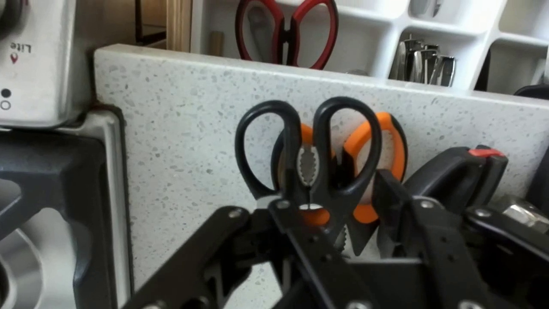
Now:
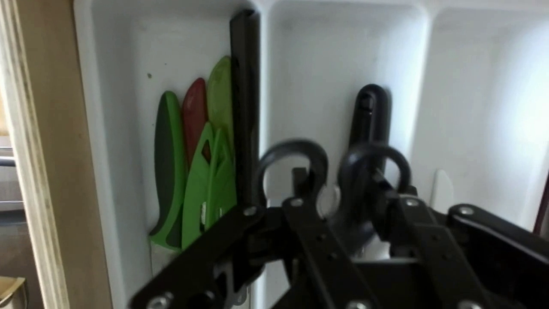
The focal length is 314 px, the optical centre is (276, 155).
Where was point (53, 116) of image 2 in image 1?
out of view
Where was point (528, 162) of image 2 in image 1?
out of view
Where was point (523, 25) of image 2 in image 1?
out of view
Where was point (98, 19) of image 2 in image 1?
out of view
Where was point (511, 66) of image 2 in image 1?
out of view
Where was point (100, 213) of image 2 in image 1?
out of view
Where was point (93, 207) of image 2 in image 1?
out of view
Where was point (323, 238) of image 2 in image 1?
on the gripper
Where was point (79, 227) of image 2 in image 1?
out of view
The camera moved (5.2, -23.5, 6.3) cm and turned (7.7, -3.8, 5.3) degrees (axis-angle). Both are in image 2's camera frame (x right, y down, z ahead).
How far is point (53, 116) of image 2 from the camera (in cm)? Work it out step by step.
In image 1: out of view, so can't triangulate
Depth by eye ~ 15.0 cm
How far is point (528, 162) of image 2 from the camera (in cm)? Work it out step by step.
In image 1: out of view, so can't triangulate
Depth by eye ~ 21.5 cm
